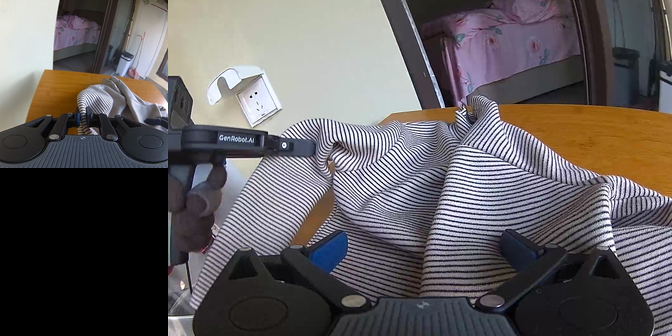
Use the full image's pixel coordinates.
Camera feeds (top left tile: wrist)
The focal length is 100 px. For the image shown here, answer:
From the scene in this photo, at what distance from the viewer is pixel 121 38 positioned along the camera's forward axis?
1.583 meters

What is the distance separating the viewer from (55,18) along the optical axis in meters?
0.306

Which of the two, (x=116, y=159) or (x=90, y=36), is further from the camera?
(x=90, y=36)

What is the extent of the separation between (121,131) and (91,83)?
267 millimetres

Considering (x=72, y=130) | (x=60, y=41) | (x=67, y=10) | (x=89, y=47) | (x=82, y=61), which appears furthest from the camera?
(x=67, y=10)

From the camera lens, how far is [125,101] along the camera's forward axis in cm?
21.5

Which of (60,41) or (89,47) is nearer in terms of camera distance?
(60,41)

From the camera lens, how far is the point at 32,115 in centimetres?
19.1

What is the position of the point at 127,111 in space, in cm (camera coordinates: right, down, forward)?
(10.5, 6.4, 20.8)

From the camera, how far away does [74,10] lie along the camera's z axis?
2.590m

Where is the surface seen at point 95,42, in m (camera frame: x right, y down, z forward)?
(0.241, -0.854, 1.865)

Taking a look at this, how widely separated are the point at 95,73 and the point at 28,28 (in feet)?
3.530

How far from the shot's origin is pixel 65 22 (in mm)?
1116

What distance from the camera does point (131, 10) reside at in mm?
1196

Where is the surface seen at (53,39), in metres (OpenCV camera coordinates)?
(-0.126, -0.188, 0.358)

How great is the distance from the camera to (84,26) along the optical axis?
1.317 meters

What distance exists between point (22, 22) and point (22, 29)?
2.6 cm

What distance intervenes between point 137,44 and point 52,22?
5.347 ft

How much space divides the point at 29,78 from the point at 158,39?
190.7 cm

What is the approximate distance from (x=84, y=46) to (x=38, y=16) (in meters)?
1.561

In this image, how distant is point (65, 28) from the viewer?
1.116m

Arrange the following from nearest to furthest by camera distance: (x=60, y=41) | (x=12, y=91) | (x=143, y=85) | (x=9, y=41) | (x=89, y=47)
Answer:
1. (x=9, y=41)
2. (x=12, y=91)
3. (x=143, y=85)
4. (x=60, y=41)
5. (x=89, y=47)

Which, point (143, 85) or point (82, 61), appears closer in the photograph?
point (143, 85)
